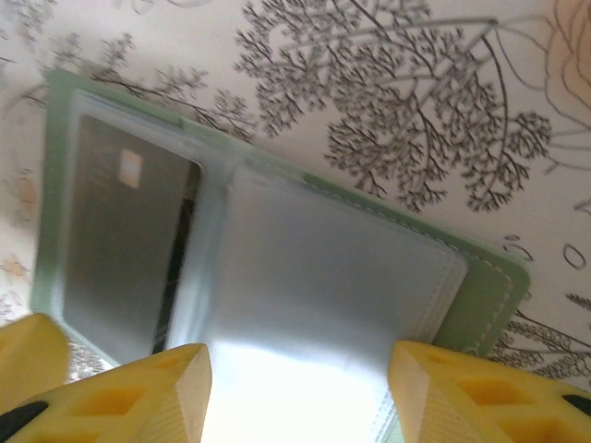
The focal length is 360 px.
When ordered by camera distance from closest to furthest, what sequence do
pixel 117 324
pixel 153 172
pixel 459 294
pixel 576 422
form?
1. pixel 576 422
2. pixel 459 294
3. pixel 153 172
4. pixel 117 324

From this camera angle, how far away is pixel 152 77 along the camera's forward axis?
115 millimetres

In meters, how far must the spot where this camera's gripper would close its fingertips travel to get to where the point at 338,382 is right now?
0.020

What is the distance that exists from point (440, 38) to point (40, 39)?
144mm

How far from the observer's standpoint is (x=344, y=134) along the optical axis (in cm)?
9.2

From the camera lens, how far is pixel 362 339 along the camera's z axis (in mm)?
99

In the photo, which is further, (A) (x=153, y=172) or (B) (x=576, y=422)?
(A) (x=153, y=172)

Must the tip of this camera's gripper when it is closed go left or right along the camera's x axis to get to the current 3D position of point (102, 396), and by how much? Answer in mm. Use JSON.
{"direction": "left", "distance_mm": 39}

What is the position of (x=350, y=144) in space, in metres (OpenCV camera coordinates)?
(0.013, -0.020, 0.092)

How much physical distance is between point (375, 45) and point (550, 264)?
63 mm

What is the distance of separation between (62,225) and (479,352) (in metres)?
0.145

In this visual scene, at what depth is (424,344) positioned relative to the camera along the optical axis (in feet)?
0.280

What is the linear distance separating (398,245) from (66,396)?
2.98 inches

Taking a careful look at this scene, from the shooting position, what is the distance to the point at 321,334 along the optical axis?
4.06 inches

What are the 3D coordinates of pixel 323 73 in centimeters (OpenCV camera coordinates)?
(0.6, -3.8, 9.1)

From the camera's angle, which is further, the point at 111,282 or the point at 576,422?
the point at 111,282

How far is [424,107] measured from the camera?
83 millimetres

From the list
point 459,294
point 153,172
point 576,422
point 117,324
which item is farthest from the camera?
point 117,324

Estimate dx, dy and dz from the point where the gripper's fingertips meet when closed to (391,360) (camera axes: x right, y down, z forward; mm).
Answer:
(23, 1, 1)

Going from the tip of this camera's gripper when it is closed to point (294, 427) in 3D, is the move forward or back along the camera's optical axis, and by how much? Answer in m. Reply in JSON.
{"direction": "forward", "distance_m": 0.022}

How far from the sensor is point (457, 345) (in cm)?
9.0

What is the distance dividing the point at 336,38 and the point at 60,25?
107 millimetres

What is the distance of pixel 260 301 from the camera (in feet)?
0.350

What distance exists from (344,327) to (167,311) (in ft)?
0.198

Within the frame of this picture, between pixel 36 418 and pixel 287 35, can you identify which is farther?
pixel 287 35

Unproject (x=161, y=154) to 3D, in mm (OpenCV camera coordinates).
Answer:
(-41, -20, 107)

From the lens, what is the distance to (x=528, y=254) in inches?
3.12
